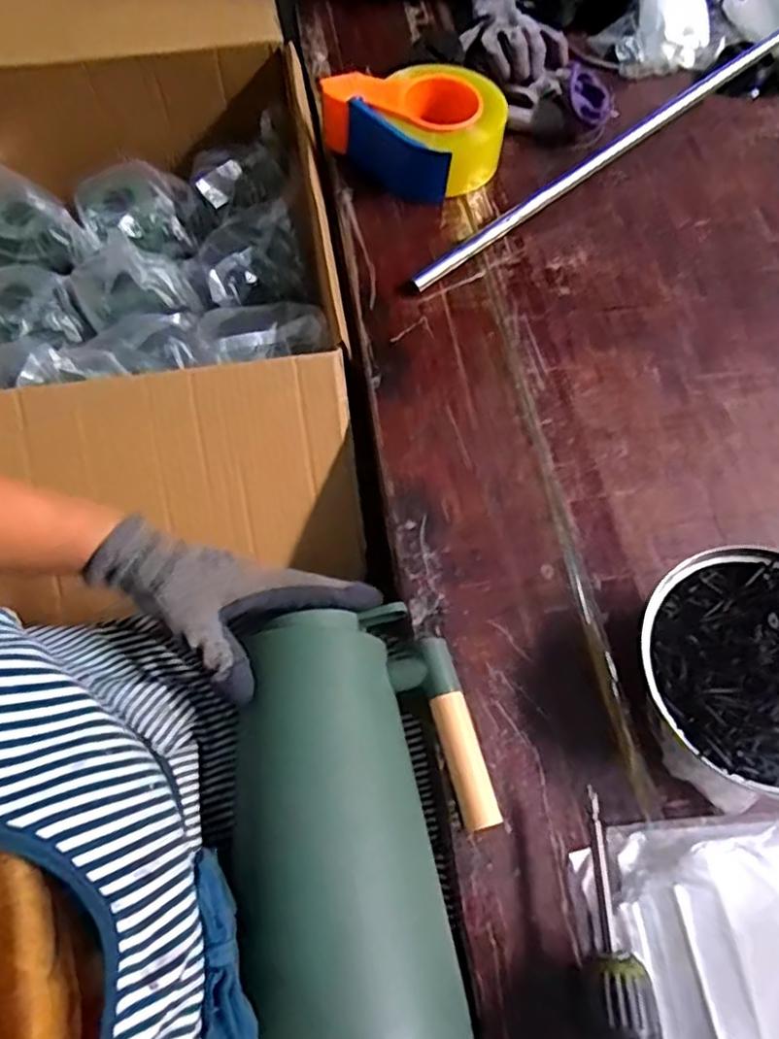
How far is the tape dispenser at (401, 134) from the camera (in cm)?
65.0
